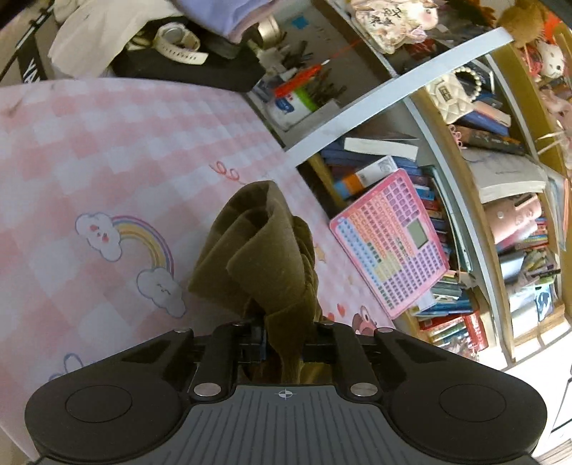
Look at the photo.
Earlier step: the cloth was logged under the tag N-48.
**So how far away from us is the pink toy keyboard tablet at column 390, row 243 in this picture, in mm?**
565 mm

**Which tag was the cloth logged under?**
The cloth was logged under the tag N-48.

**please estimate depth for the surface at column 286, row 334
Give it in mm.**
119 mm

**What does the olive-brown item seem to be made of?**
It seems to be made of soft fabric.

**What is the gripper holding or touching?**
An olive-brown cloth

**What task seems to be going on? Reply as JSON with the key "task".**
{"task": "handling a piece of cloth, perhaps folding or moving it"}

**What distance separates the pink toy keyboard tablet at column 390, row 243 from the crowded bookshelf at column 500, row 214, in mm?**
290 mm

